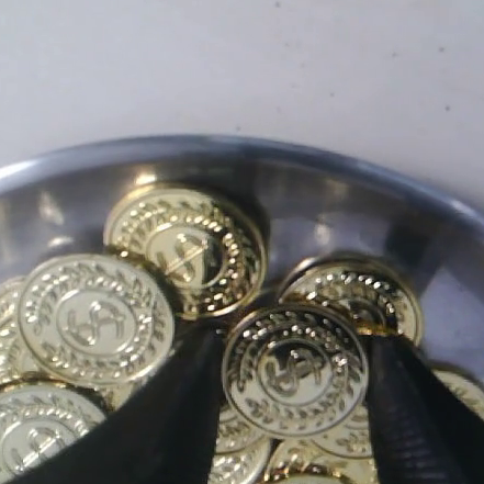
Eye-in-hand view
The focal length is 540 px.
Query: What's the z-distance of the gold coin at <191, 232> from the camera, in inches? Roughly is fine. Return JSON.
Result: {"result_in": 4}
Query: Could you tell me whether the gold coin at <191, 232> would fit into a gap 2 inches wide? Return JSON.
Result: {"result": true}
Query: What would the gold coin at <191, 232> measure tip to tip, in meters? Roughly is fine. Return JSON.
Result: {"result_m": 0.03}
